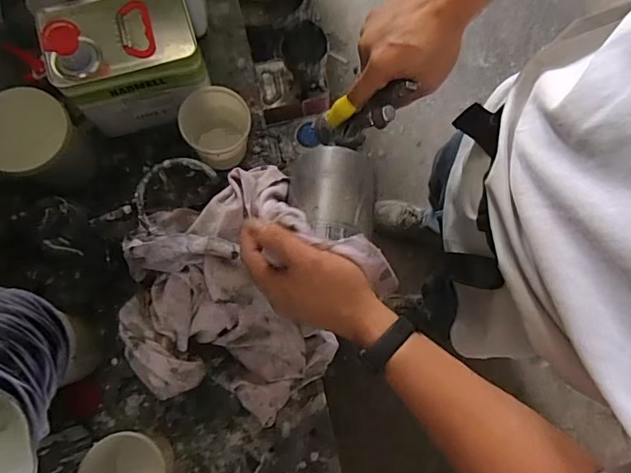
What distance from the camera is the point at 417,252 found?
1290mm

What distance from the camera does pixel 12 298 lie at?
0.487 meters

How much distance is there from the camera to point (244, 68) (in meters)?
0.722

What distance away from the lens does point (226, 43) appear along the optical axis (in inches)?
28.90

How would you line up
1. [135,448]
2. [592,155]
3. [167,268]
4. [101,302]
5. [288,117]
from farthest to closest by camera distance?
[288,117] > [101,302] > [135,448] > [167,268] > [592,155]

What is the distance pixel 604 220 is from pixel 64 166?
2.159 feet

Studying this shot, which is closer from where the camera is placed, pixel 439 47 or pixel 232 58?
pixel 439 47

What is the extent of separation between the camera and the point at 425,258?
1.291 metres

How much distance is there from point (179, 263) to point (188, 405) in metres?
0.253

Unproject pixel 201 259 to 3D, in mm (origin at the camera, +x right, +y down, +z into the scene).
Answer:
(-115, 23, 466)

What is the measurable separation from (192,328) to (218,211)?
13.8cm

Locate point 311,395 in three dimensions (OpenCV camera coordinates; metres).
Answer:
(-0.005, 0.216, 0.622)

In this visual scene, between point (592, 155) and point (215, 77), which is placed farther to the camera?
point (215, 77)

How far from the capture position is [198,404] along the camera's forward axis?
0.624 meters

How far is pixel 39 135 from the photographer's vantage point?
55.7cm

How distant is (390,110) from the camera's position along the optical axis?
1.440 feet

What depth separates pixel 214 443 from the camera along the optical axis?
1.988 ft

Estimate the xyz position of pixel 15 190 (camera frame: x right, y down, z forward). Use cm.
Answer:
(-43.3, -6.7, 67.1)

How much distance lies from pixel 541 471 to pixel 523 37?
4.927 feet

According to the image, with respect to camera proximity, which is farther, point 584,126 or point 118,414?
point 118,414

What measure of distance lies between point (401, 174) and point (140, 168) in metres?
0.876

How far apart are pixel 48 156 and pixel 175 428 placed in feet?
1.241

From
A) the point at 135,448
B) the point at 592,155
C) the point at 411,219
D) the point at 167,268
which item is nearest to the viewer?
the point at 592,155
